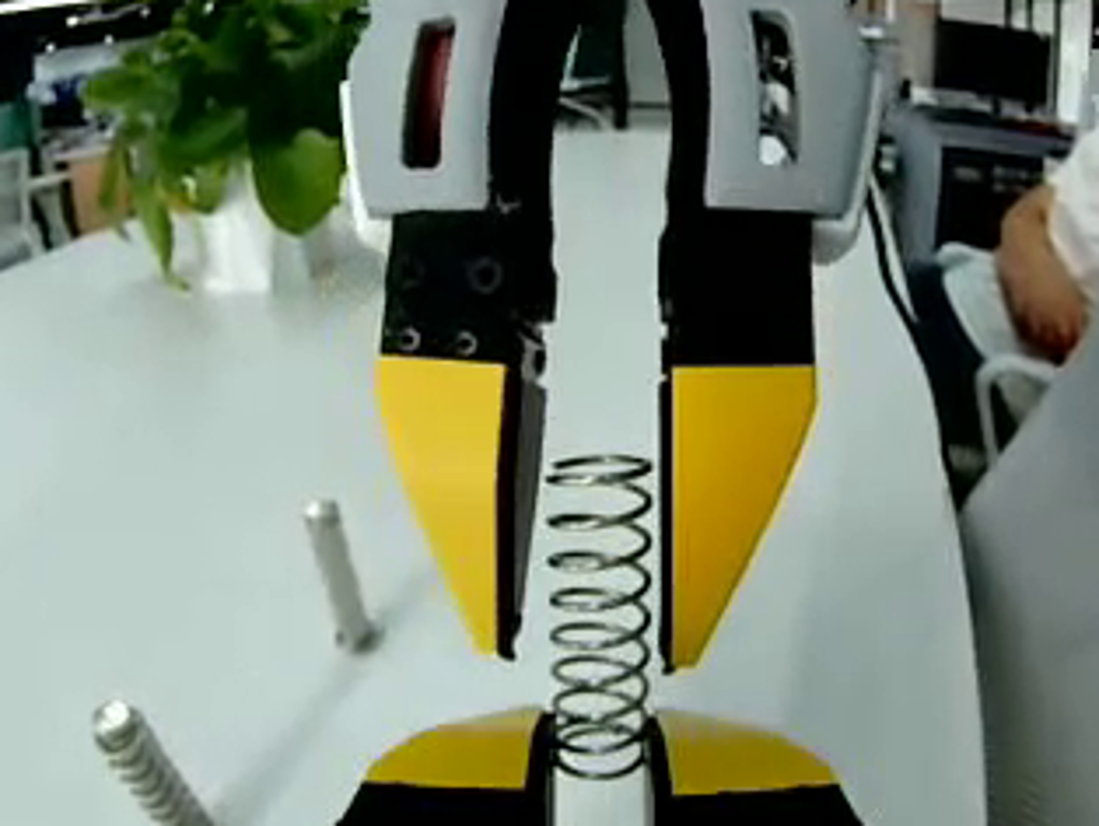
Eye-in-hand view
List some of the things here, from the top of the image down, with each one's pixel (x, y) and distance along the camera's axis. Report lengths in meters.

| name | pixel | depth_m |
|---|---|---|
| white office chair | [1013, 383] | 0.841 |
| metal screw | [355, 628] | 0.241 |

